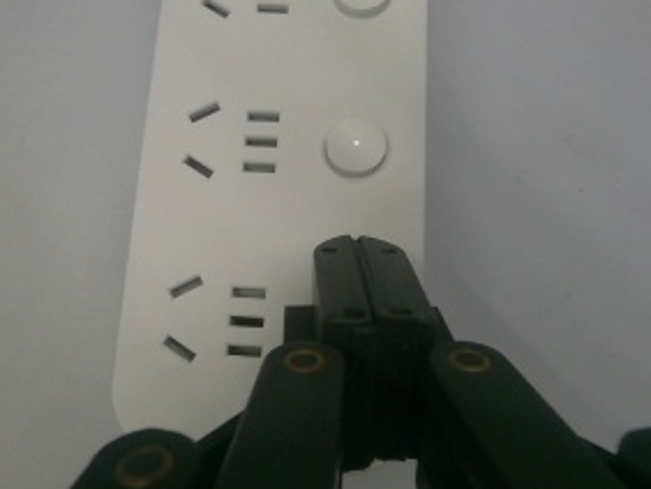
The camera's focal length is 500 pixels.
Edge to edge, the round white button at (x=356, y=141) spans 1.3 cm.
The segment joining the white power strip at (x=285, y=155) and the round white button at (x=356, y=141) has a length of 1.6 cm.
